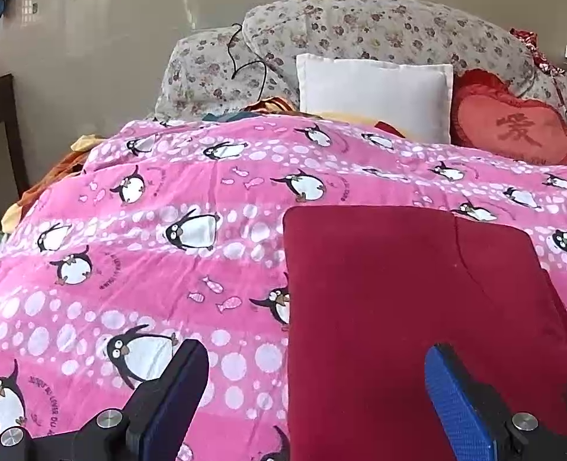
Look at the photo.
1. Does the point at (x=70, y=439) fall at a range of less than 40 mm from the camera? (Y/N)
N
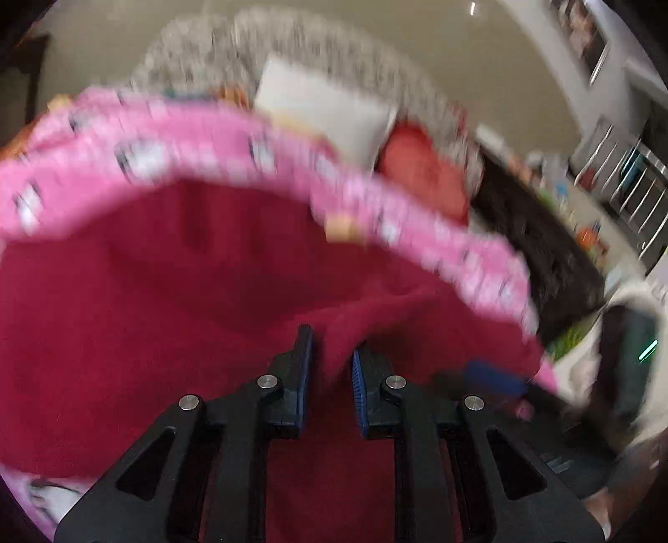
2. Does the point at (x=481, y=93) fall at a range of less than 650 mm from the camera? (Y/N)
N
